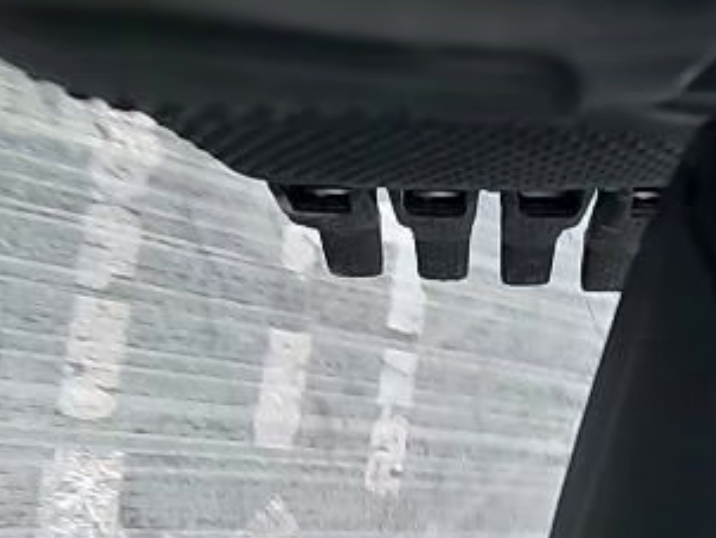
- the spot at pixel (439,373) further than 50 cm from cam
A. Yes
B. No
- A
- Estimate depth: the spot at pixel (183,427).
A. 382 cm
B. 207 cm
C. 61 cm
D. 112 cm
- C
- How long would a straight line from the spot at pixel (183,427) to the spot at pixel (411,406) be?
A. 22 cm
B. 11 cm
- A
